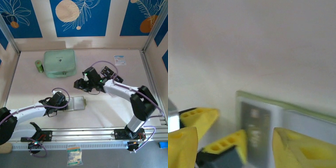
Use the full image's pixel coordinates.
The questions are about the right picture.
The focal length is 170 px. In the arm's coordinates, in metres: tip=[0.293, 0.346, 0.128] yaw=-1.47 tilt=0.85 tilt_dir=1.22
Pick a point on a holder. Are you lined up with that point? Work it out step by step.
Holder: pixel (313, 117)
Spot straight below the gripper: (317, 96)
Error right in the image ≈ -0.001 m
Error up in the image ≈ -0.023 m
Image right, in the arm's axes = (cos(yaw), sin(yaw)) = (cos(-1.47), sin(-1.47)) = (0.101, -0.995)
Image up, in the arm's axes = (-sin(yaw), cos(yaw)) = (0.995, 0.101)
Move = error right · image right + error up · image up = -0.001 · (0.101, -0.995) + (-0.023) · (0.995, 0.101) = (-0.023, -0.001) m
Target = tip + move = (0.293, 0.346) + (-0.023, -0.001) = (0.270, 0.345) m
Distance to move = √((-0.023)² + (-0.001)²) = 0.023 m
Lined up (within 0.02 m)? 0.023 ≥ 0.02, so no
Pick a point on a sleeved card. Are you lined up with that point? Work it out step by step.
Sleeved card: pixel (254, 137)
Spot straight below the gripper: (317, 96)
Error right in the image ≈ -0.074 m
Error up in the image ≈ -0.070 m
Image right, in the arm's axes = (cos(yaw), sin(yaw)) = (cos(-1.47), sin(-1.47)) = (0.101, -0.995)
Image up, in the arm's axes = (-sin(yaw), cos(yaw)) = (0.995, 0.101)
Move = error right · image right + error up · image up = -0.074 · (0.101, -0.995) + (-0.070) · (0.995, 0.101) = (-0.077, 0.067) m
Target = tip + move = (0.293, 0.346) + (-0.077, 0.067) = (0.216, 0.413) m
Distance to move = √((-0.077)² + 0.067²) = 0.102 m
Lined up (within 0.02 m)? 0.102 ≥ 0.02, so no
